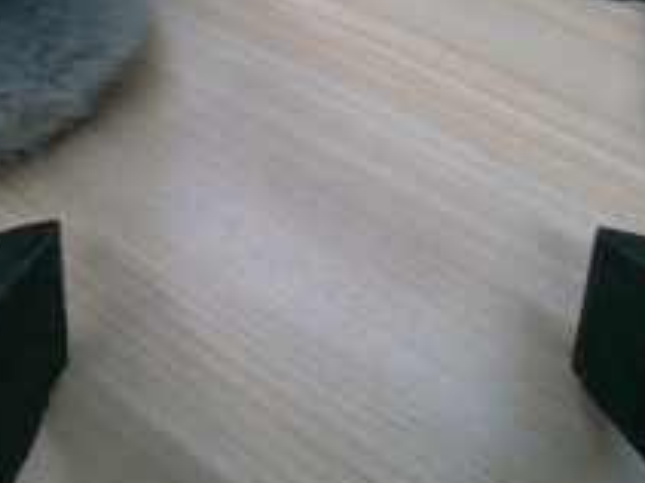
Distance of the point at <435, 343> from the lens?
About 0.110m.
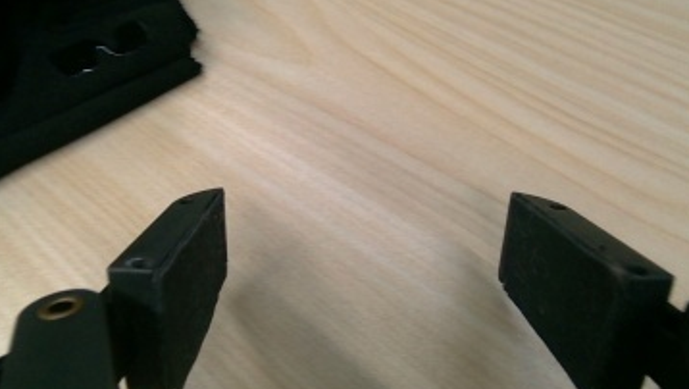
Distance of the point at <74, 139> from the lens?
About 0.130m.
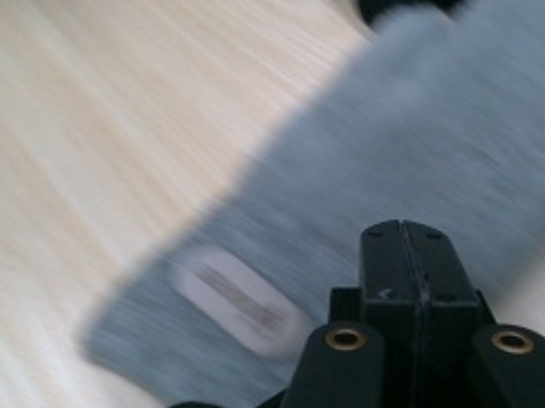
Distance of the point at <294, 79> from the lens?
About 0.203m.
